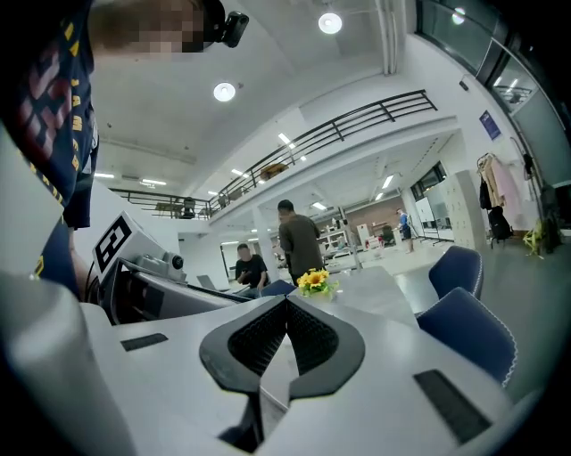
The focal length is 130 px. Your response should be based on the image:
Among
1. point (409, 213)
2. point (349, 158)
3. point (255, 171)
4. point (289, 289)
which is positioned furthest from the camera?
point (409, 213)

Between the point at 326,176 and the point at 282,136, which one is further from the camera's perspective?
the point at 282,136

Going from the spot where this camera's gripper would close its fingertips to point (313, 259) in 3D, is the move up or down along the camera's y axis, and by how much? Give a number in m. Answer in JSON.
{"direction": "down", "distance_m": 0.268}

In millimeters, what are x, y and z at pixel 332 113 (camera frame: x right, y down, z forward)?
(1178, -3006, 2727)

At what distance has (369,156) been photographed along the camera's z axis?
225.0 cm

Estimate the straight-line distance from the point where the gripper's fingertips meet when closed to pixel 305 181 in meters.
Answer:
3.008

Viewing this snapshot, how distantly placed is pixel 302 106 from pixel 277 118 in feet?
2.690

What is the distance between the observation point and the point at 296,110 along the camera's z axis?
3140mm

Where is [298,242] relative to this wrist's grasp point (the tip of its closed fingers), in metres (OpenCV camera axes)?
(0.135, 0.087, 1.337)

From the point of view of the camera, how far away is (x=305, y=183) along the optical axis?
296.7cm

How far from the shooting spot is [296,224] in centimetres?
147.2

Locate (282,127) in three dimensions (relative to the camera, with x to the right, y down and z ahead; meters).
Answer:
(-0.130, -3.160, 3.570)

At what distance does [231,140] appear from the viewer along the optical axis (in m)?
3.895

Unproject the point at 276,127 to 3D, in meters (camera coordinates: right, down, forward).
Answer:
(-0.324, -3.170, 3.575)

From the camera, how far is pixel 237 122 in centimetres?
337.2

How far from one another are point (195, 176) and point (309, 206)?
5071 mm

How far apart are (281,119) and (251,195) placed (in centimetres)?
252.0

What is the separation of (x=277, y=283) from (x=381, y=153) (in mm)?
3049

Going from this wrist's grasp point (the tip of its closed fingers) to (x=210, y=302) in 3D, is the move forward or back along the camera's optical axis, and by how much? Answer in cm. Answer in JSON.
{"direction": "back", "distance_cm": 4.0}

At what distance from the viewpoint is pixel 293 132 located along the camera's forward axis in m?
3.642

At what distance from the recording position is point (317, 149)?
115.81 inches

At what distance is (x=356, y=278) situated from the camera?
2.738 feet

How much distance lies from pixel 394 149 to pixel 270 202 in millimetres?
3170

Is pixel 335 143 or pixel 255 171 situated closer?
pixel 335 143

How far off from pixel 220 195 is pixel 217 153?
62.93 inches

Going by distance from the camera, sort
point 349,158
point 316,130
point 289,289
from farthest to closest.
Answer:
point 316,130 → point 349,158 → point 289,289

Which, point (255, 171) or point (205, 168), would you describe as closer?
point (255, 171)
